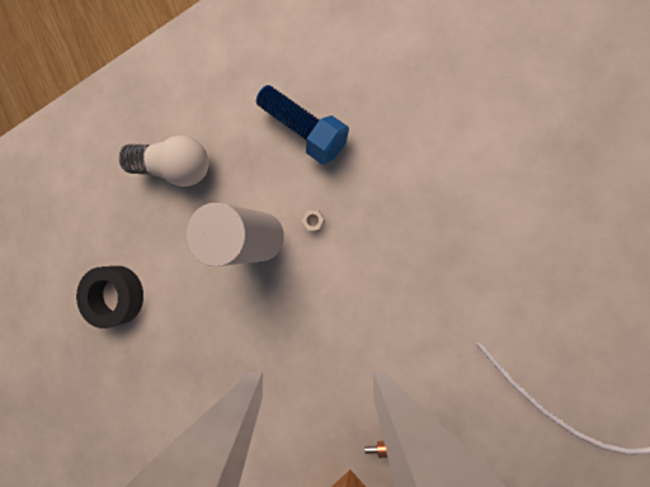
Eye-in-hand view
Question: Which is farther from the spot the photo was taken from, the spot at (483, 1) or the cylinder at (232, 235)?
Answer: The spot at (483, 1).

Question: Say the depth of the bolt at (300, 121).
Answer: Approximately 12.0in.

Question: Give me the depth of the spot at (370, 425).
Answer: Approximately 12.5in.

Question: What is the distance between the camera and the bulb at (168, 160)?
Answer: Approximately 12.2in.

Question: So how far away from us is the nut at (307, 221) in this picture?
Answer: Approximately 12.8in.

